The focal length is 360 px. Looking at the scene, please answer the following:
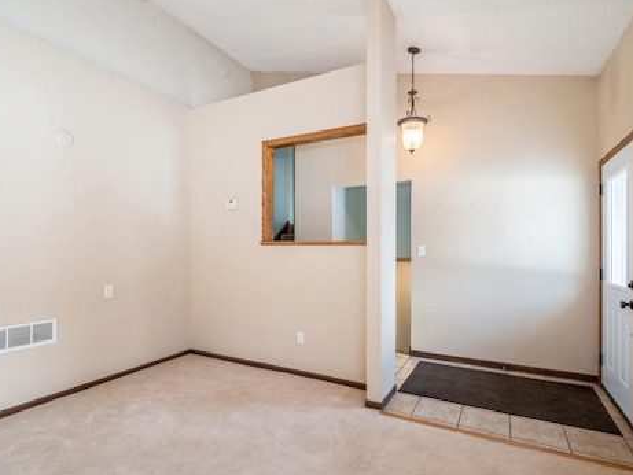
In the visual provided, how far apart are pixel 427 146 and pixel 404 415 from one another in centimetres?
282

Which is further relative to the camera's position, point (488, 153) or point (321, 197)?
point (321, 197)

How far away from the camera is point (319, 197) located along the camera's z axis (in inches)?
196

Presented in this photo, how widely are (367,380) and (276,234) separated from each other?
3.45 metres

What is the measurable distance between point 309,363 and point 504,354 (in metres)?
2.06

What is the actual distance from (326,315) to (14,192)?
264 centimetres

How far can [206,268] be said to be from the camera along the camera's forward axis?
4.09 m

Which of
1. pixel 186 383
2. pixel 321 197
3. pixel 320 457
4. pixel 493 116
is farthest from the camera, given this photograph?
pixel 321 197

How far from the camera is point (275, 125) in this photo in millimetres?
3653

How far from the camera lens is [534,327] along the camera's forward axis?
366 centimetres

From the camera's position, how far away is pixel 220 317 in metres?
3.99

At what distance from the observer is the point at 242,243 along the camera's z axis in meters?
3.85

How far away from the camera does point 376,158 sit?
281 cm

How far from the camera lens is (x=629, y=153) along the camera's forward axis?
2.62m

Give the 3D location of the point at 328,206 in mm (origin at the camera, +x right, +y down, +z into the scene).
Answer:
(169, -416, 4930)

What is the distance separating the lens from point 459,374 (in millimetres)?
3601

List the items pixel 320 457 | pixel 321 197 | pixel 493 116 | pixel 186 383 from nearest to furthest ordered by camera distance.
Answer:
pixel 320 457
pixel 186 383
pixel 493 116
pixel 321 197

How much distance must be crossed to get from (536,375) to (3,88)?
17.0 feet

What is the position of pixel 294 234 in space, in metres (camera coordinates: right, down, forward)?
(-0.33, -0.05, 5.50)

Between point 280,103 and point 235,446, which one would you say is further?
point 280,103

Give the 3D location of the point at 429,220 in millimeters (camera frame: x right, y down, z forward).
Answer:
(1277, -191, 4108)

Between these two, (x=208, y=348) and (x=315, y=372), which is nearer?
(x=315, y=372)

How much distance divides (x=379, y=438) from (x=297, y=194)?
351 cm
